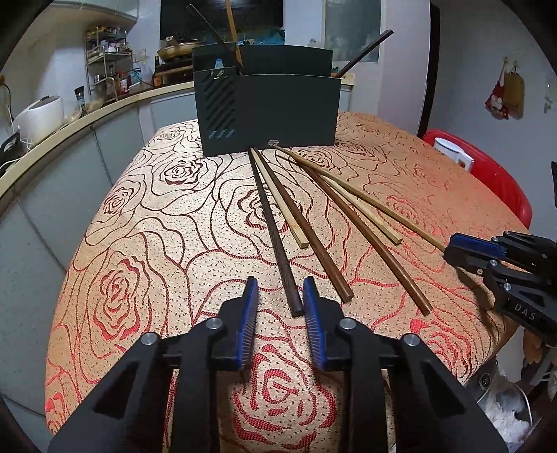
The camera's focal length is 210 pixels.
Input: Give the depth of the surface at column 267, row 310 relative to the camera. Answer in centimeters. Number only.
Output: 12
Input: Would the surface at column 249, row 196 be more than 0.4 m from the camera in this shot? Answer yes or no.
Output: no
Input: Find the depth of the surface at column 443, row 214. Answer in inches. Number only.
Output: 8
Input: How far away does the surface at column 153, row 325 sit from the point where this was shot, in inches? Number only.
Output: 4
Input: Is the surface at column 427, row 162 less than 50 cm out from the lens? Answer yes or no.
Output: yes
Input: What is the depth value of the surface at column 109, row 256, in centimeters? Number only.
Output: 14
